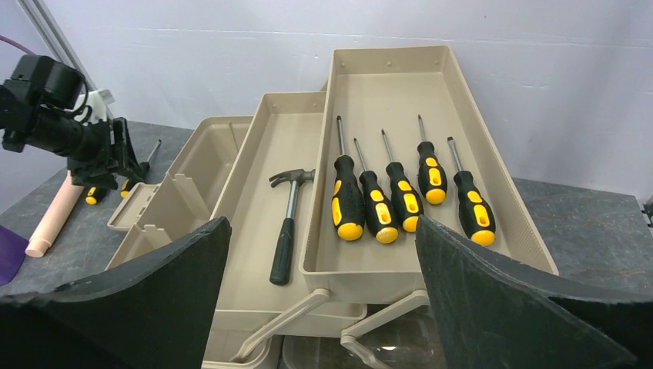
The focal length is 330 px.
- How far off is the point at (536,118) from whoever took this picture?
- Around 52.1 centimeters.
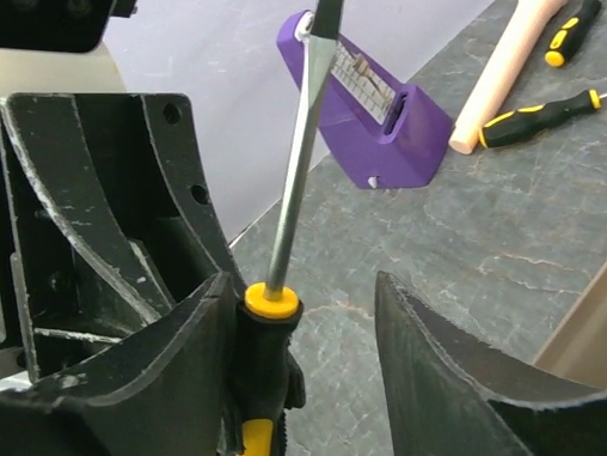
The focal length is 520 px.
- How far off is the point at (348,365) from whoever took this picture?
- Around 47.1 centimeters.
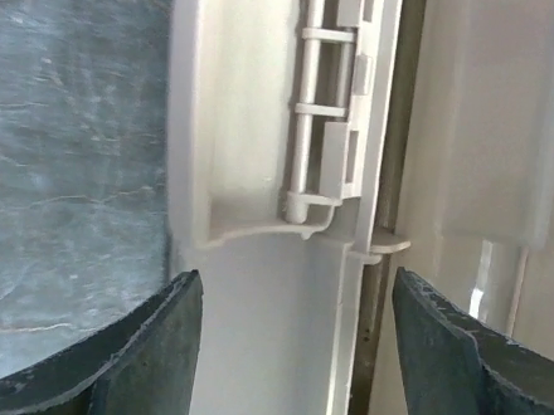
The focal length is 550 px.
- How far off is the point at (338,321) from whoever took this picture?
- Around 16.7 centimeters.
